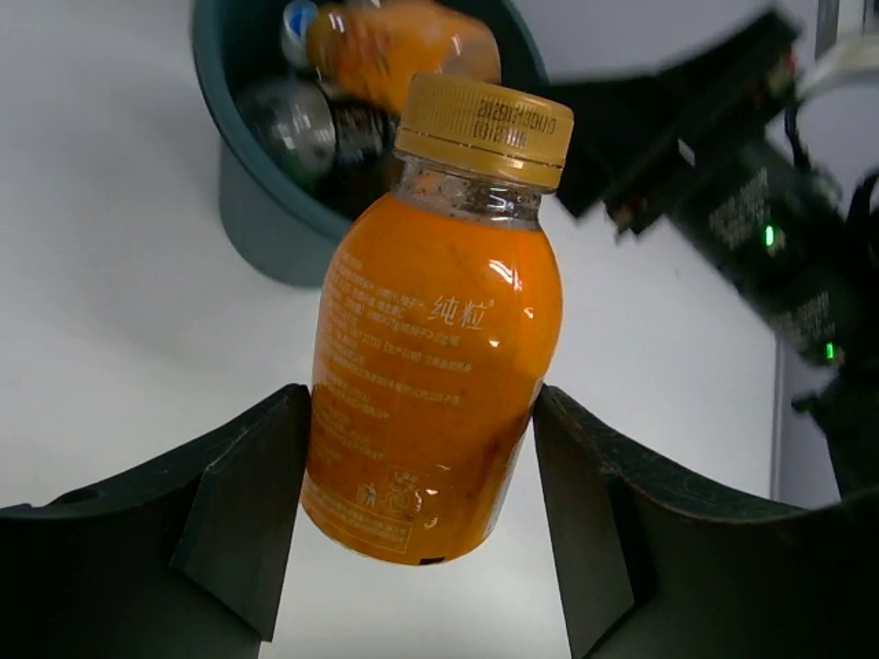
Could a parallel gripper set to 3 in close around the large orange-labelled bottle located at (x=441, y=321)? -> Yes.
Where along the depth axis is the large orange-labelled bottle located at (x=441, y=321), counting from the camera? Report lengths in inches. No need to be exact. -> 4
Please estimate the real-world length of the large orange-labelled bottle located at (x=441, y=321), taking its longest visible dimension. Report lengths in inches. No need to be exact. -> 4
